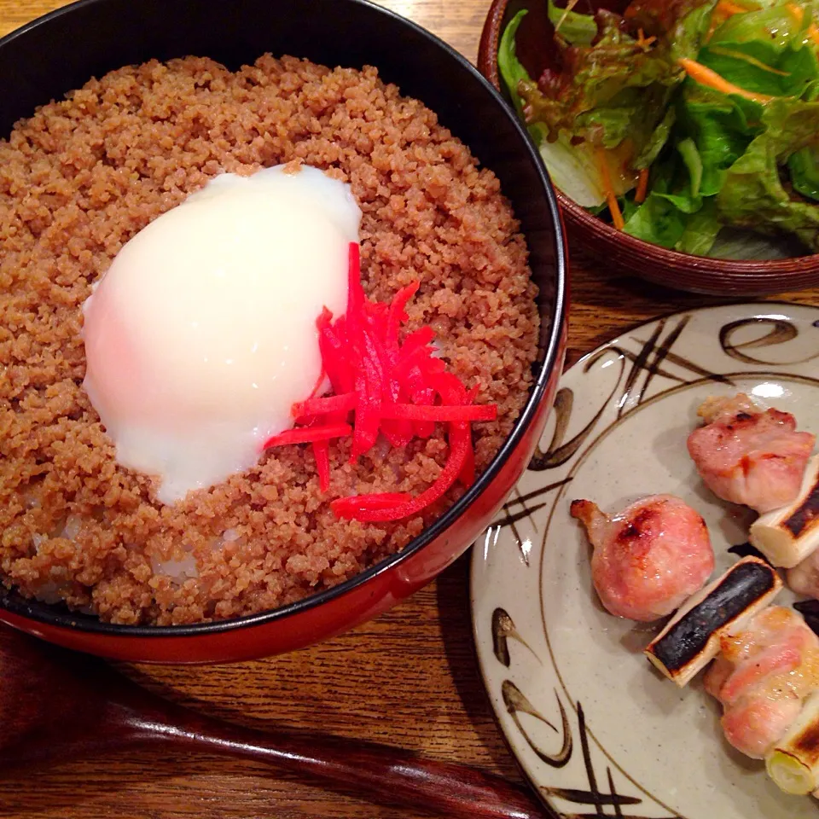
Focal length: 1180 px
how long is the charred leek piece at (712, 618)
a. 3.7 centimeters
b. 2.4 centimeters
a.
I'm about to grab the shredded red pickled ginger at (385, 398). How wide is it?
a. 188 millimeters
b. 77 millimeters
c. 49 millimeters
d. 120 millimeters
c.
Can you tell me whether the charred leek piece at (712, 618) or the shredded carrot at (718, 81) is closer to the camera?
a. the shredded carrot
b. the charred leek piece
b.
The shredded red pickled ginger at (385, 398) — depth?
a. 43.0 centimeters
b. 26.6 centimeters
b.
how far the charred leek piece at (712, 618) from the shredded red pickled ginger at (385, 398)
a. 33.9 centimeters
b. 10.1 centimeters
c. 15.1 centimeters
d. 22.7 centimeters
b.
